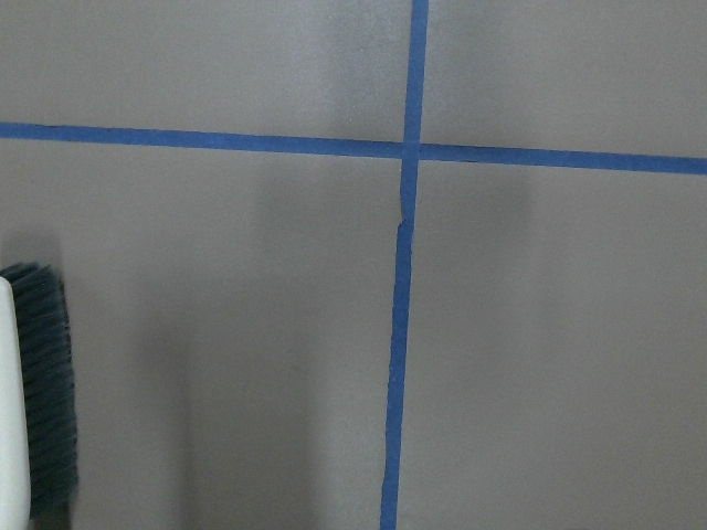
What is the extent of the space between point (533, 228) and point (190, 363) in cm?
23.4

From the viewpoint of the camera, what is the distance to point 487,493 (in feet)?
1.062

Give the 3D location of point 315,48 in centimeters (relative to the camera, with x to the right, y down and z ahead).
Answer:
(-2.4, -13.6, 32.2)

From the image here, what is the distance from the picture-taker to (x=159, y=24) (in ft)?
1.061

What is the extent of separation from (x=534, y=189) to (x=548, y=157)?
0.022 m

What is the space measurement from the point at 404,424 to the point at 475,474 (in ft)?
0.180

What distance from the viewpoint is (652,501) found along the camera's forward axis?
0.323 m

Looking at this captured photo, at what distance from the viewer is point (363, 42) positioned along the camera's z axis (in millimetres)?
322

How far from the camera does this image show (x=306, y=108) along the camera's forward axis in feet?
1.059

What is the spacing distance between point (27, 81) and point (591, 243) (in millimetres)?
374

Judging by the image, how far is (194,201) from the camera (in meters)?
0.324

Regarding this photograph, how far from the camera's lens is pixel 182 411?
325mm

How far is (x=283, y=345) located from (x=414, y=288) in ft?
0.298

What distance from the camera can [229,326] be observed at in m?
0.325

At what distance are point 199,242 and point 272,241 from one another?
46 millimetres

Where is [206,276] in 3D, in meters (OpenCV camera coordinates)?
(-0.094, 0.009, 0.325)

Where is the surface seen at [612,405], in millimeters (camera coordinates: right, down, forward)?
(164, 91, 322)

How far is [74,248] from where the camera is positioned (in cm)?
32.5
